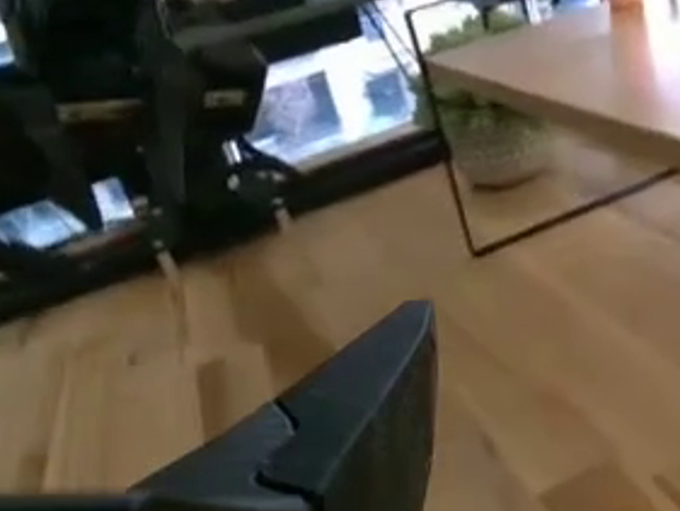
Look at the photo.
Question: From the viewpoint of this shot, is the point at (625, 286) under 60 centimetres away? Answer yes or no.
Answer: yes

